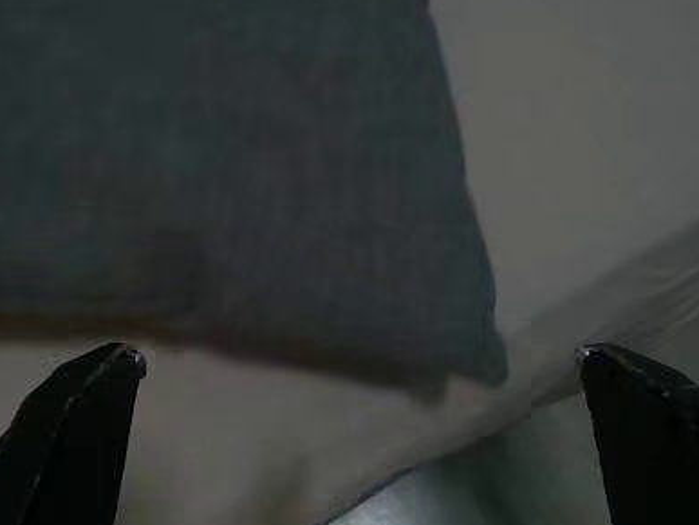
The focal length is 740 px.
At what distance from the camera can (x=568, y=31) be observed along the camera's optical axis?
41.5 centimetres

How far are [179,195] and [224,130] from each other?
2.4cm

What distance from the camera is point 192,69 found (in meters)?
0.223

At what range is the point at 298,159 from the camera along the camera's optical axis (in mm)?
227

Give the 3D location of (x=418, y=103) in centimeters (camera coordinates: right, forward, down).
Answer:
(2.2, 24.8, -5.3)

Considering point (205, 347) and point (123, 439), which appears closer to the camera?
point (123, 439)

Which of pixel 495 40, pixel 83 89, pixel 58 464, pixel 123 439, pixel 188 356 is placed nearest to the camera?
pixel 58 464

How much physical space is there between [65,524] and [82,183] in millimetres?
147

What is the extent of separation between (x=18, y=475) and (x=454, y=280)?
0.180 meters

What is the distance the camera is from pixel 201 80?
22.3cm

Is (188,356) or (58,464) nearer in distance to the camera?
(58,464)

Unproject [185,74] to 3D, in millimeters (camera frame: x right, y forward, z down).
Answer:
(-50, 221, -57)

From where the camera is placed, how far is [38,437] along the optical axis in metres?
0.079

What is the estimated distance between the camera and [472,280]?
0.244 metres

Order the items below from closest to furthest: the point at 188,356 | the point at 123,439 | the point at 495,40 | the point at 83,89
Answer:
the point at 123,439 → the point at 83,89 → the point at 188,356 → the point at 495,40

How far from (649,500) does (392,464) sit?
0.224 metres

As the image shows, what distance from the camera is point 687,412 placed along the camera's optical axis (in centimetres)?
8.7

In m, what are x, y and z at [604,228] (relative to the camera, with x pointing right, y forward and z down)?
(0.119, 0.357, -0.016)

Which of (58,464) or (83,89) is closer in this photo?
(58,464)

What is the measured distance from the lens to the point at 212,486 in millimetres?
269

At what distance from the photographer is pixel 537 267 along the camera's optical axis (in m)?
0.337

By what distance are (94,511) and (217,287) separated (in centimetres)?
14.8

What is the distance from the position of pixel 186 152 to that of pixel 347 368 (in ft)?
0.373
